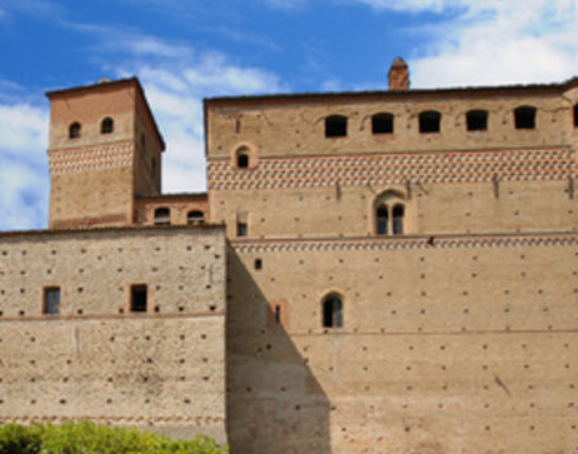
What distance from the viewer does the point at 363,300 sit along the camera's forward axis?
2922 centimetres

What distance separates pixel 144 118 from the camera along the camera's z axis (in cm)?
3362

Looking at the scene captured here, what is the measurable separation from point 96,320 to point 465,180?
1560 cm

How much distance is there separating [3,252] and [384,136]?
51.8ft

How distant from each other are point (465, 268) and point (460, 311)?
5.71 feet

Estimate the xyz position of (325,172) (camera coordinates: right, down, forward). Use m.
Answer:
(1.42, -2.13, 30.97)

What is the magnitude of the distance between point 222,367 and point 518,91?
17.0 metres

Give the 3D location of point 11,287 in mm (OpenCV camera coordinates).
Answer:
(-9915, 2123, 25944)

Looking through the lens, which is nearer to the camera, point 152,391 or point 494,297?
point 152,391

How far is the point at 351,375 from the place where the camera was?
2824 centimetres

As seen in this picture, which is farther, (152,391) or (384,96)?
(384,96)

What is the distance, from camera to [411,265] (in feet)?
98.1

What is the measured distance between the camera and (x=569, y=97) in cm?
3244

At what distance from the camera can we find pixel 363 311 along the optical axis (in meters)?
29.1

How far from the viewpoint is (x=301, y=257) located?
29.7 metres

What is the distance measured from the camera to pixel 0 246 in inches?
1042

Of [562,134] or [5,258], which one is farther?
[562,134]

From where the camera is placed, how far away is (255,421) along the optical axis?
89.4 feet

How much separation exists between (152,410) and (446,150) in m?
15.8

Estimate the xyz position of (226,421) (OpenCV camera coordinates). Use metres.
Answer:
(-2.10, 6.63, 25.11)

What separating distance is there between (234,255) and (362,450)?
8794 millimetres
